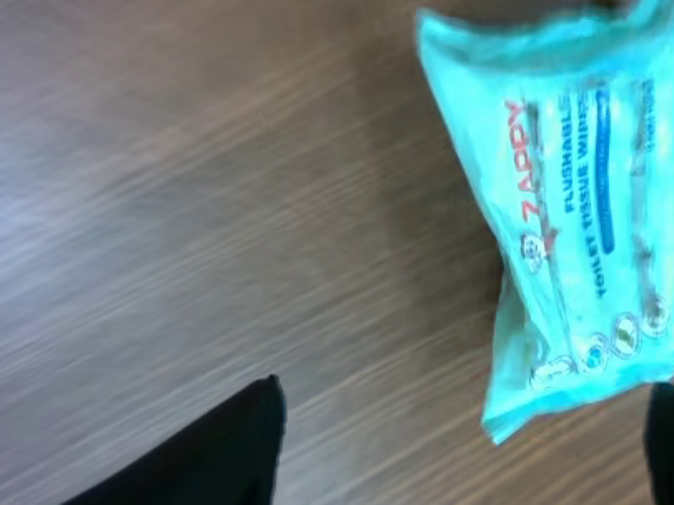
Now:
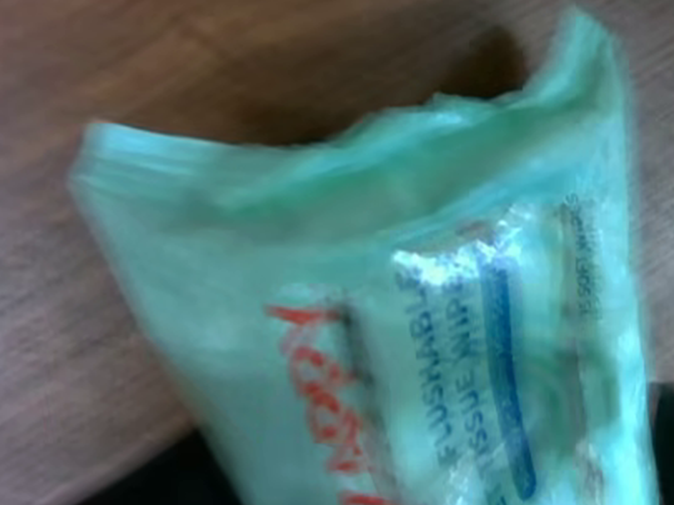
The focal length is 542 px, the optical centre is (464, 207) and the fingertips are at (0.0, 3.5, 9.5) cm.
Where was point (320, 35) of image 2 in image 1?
out of view
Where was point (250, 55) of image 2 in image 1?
out of view
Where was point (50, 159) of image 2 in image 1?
[387, 26]
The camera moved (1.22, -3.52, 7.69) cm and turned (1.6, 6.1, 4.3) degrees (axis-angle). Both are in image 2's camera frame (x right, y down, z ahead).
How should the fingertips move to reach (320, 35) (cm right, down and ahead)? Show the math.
In image 1: out of view, so can't triangulate
Estimated depth ≈ 9.6 cm
Right of the camera = (x - centre x) · depth / focal length = (320 - 464) · 9.6 / 542 = -2.6 cm
Down from the camera = (y - centre y) · depth / focal length = (35 - 207) · 9.6 / 542 = -3.0 cm
From the fingertips = (right, down, depth) - fingertips = (-2.6, -3.0, 9.6) - (0.0, 3.5, 9.5) = (-2.6, -6.5, 0.1) cm
If I closed now, would that point be between the fingertips? no
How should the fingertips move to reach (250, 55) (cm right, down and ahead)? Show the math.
In image 1: out of view, so can't triangulate
Estimated depth ≈ 9.3 cm
Right of the camera = (x - centre x) · depth / focal length = (250 - 464) · 9.3 / 542 = -3.7 cm
Down from the camera = (y - centre y) · depth / focal length = (55 - 207) · 9.3 / 542 = -2.6 cm
From the fingertips = (right, down, depth) - fingertips = (-3.7, -2.6, 9.3) - (0.0, 3.5, 9.5) = (-3.7, -6.1, -0.2) cm
If I closed now, would that point be between the fingertips? no
